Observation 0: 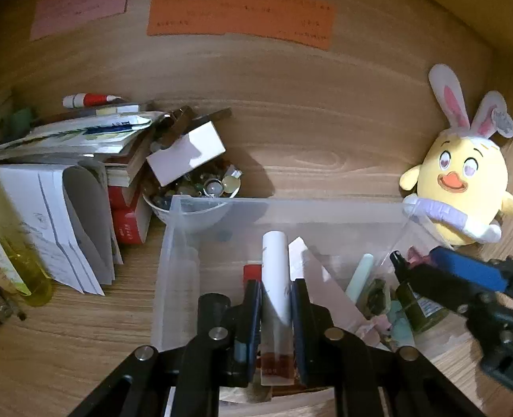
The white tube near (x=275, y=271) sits 121 mm from the camera.
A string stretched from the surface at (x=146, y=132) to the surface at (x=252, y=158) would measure 146 mm.
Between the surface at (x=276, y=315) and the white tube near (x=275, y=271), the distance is 24 mm.
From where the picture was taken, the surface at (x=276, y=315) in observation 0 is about 106 mm away.
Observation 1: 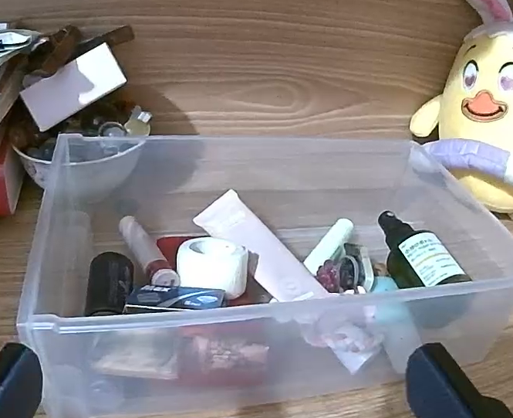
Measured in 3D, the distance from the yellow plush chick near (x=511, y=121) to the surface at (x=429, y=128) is 115 mm.
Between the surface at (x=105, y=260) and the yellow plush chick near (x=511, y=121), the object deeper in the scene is the yellow plush chick near (x=511, y=121).
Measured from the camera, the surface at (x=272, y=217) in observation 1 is 353 mm away.
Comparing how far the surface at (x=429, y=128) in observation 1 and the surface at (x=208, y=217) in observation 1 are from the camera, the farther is the surface at (x=429, y=128) in observation 1.
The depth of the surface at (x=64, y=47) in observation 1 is 294 mm.
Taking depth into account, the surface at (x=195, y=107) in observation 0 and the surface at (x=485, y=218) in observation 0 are 406 mm apart.
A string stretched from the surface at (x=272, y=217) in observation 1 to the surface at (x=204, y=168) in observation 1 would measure 67 mm.
